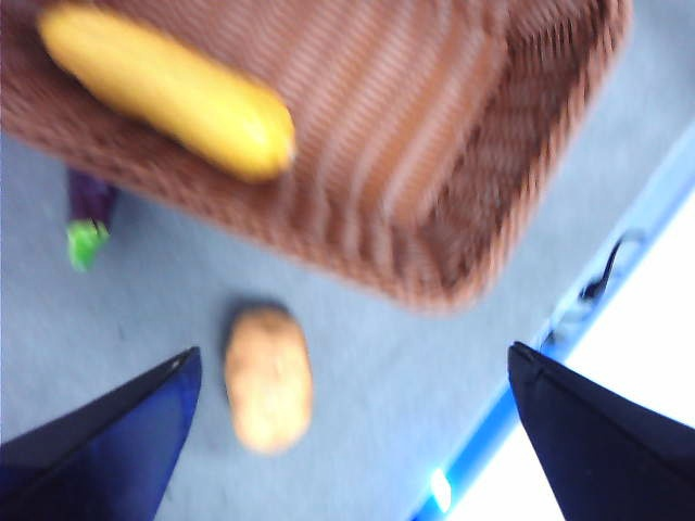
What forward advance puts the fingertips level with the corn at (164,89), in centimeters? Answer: 17cm
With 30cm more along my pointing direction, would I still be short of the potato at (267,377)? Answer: No
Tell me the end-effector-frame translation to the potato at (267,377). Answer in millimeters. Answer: 55mm to the left, 106mm down, 151mm forward
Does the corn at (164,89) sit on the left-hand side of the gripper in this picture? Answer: Yes
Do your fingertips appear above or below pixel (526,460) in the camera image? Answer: Above
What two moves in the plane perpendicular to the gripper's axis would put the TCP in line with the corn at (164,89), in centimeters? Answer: 10cm to the left, 6cm up
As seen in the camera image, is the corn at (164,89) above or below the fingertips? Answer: Above
